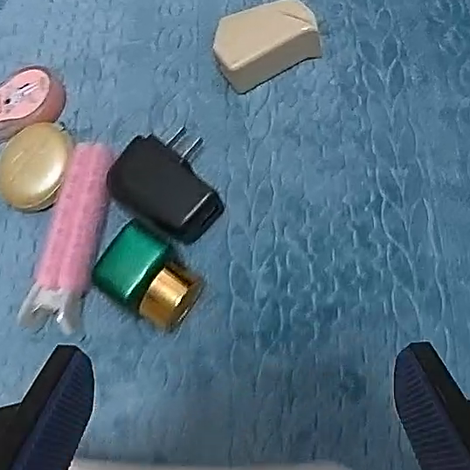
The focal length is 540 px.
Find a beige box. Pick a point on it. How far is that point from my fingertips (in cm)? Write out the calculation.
Where the fingertips would meet: pixel (251, 360), depth ≈ 12.9 cm
Beige box: pixel (266, 43), depth ≈ 28.4 cm
Ahead = object depth - fingertip depth = 28.4 - 12.9 = 15.5 cm
Right of the fingertips ≈ 1.0 cm
Down from the fingertips ≈ -12.8 cm
Distance = √(ahead² + right² + down²) = √(15.5² + 1.0² + (-12.8)²) = 20.1 cm
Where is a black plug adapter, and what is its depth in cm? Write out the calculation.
Location: (164, 190)
Edges: (129, 143), (215, 223)
Size in the image = √((215 - 129)² + (223 - 143)²) = 117 px
True size ≈ 6.1 cm
Depth = focal length · true size / size in the image = 540 · 6.1 / 117 = 28.2 cm
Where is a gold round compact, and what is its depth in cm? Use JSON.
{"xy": [33, 168], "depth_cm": 28.8}
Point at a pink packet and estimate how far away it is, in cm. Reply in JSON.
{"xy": [13, 104], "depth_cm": 30.9}
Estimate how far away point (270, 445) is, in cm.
22.8
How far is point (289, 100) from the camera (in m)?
0.296
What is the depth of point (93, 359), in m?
0.256
